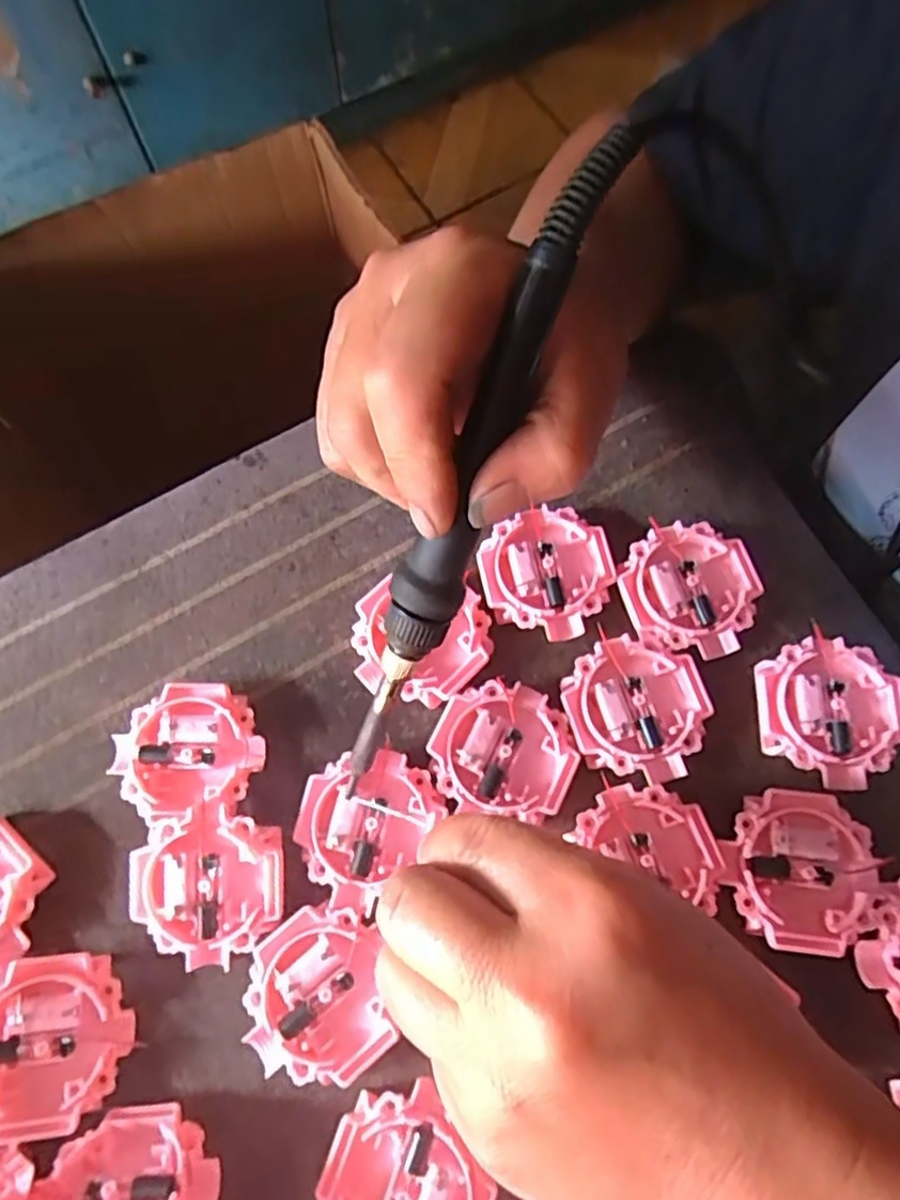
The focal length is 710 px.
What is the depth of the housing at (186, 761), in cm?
27.0
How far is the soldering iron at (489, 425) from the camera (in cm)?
20.3
